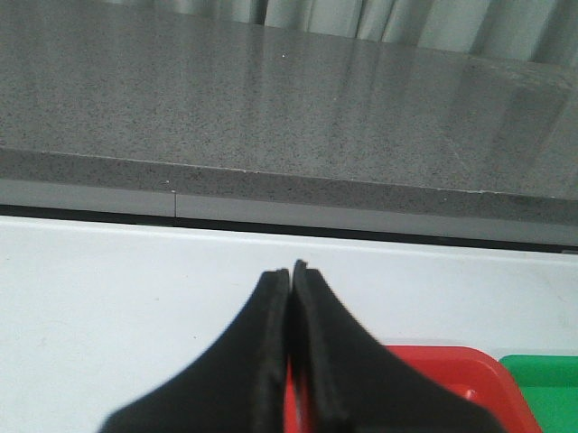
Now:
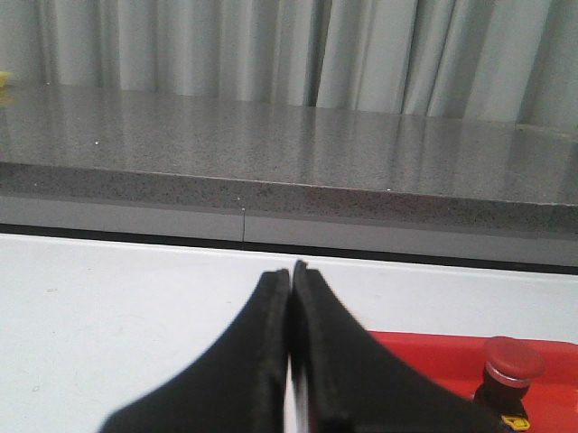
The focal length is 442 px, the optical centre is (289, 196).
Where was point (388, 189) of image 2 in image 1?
[325, 175]
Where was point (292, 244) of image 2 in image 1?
[224, 219]
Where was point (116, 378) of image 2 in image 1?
[38, 403]
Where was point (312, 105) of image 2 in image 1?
[260, 23]
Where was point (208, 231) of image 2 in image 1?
[136, 208]
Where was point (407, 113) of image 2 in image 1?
[362, 37]
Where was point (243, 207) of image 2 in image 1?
[173, 190]
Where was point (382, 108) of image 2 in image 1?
[335, 31]
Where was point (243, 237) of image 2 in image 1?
[175, 214]
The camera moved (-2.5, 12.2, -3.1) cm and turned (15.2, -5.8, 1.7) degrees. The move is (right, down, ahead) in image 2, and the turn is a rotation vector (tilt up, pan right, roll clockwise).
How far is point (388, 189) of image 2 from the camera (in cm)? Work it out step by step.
Same point in image 1: (325, 175)
Lens distortion: small
Corrected for the turn = (325, 175) rotated by (-15.2, 5.8, -1.7) degrees = (373, 293)
Disparity in y = 293 - 189 = 104 px
Pixels from centre = 293 - 196 = 97 px
Depth = (focal length * move down - pixels from centre * move ahead) / disparity = (442 * 12.2 - 97 * (-3.1)) / 104 = (5392.4 - (-300.7)) / 104 = 5693.1 / 104 = 54.7 cm
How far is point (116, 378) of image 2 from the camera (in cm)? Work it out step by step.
Same point in image 1: (38, 403)
Lens distortion: small
Corrected for the turn = (38, 403) rotated by (-15.2, 5.8, -1.7) degrees = (64, 561)
Disparity in y = 561 - 378 = 183 px
Pixels from centre = 561 - 196 = 365 px
Depth = (focal length * move down - pixels from centre * move ahead) / disparity = (442 * 12.2 - 365 * (-3.1)) / 183 = (5392.4 - (-1131.5)) / 183 = 6523.9 / 183 = 35.6 cm
